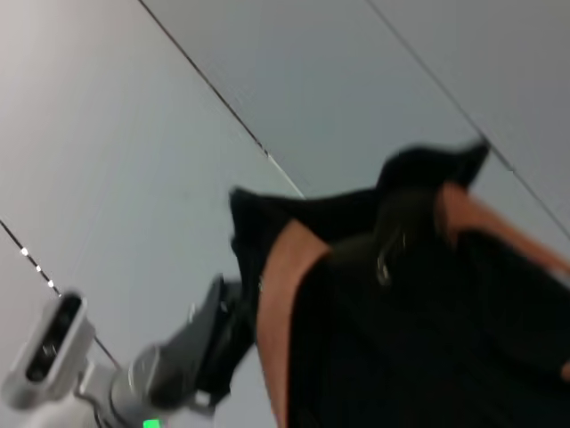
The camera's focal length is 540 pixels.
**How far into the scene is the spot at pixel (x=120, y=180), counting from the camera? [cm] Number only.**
89.2

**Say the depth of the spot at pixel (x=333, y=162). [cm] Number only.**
84.6

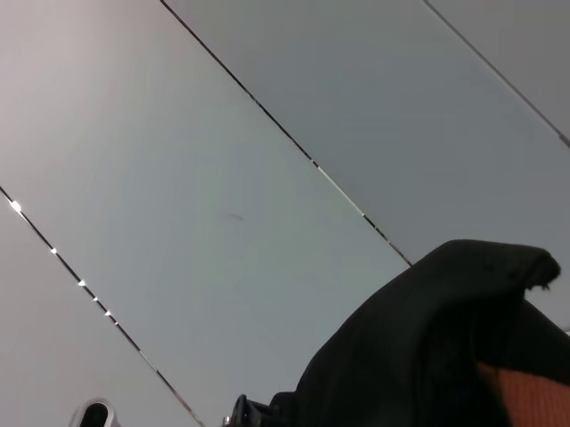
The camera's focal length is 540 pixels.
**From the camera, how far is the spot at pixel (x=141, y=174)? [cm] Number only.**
88.1

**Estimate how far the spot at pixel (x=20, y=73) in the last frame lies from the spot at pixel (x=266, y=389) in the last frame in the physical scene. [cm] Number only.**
64.9

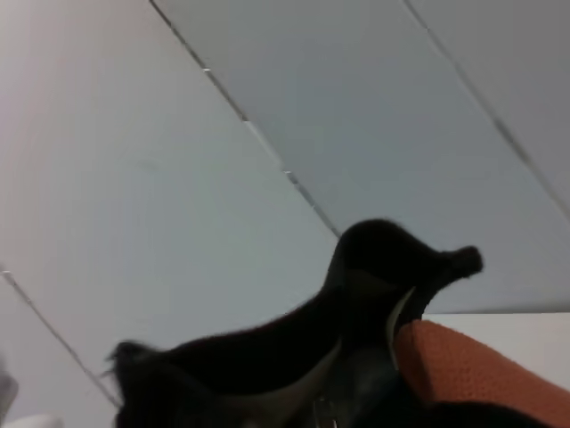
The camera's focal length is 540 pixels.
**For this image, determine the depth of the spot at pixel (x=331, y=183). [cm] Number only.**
83.3

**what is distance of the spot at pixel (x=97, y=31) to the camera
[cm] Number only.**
82.0

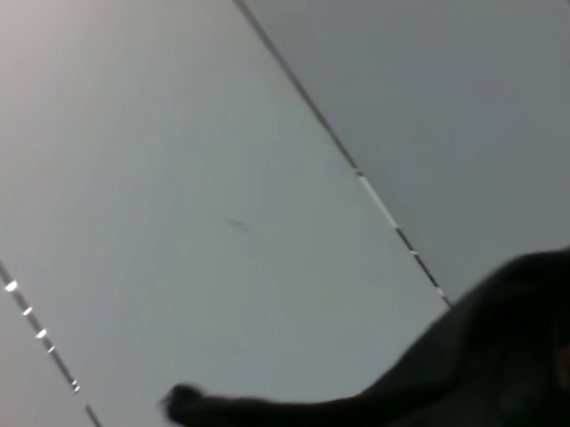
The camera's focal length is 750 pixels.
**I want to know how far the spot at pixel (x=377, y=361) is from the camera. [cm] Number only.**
87.8

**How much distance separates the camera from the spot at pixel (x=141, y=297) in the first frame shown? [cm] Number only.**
84.9

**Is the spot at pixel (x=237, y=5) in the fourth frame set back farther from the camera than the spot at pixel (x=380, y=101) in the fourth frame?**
yes

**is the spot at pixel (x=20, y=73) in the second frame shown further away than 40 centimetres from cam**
yes

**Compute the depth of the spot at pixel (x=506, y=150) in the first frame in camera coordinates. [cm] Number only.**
60.2

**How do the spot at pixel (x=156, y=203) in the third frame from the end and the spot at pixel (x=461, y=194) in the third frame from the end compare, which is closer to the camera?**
spot at pixel (x=461, y=194) in the third frame from the end

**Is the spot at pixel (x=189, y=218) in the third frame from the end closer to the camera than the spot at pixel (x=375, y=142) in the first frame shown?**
no

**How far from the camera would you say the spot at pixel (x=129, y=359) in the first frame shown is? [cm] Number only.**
82.0

